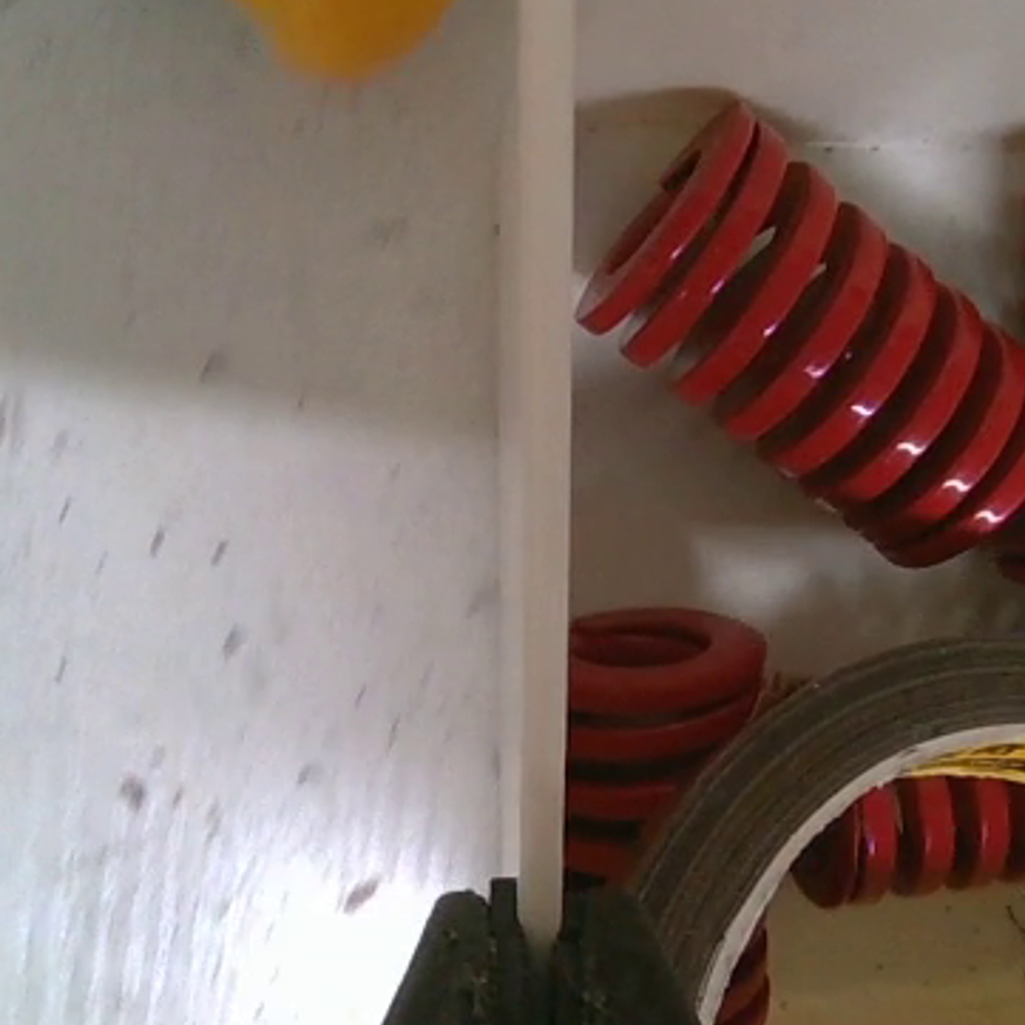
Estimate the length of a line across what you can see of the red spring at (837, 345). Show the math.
True span ≈ 2.7 cm
Edges: (759, 448), (909, 252)
Apparent span = sqrt((909 - 759)^2 + (448 - 252)^2) = 247 px
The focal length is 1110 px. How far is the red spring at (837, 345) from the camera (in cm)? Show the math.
Depth = focal length * true span / apparent span = 1110 * 2.7 / 247 = 12.1 cm
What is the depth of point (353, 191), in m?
0.138
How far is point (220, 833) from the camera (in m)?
0.155
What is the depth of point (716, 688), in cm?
12.9
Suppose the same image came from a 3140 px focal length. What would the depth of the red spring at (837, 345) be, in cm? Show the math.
Depth = focal length * true span / apparent span = 3140 * 2.7 / 247 = 34.3 cm
